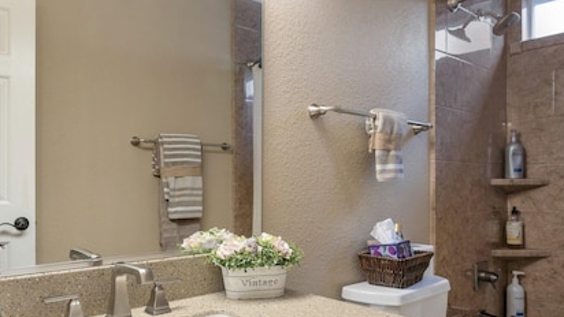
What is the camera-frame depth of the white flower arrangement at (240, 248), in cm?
121.7
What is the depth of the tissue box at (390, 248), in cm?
157.7
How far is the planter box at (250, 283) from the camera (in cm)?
118.4
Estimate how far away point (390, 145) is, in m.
1.625
